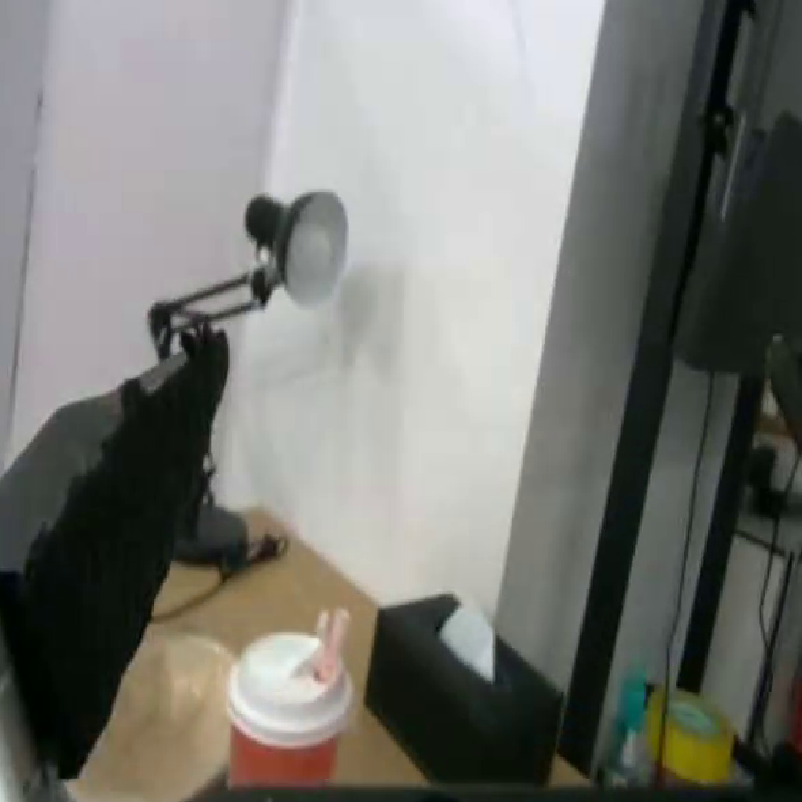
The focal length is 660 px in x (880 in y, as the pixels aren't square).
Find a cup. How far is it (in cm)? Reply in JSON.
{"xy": [286, 717], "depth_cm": 44.6}
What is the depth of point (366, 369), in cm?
109.9
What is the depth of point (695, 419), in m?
1.191
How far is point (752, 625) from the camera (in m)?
1.798
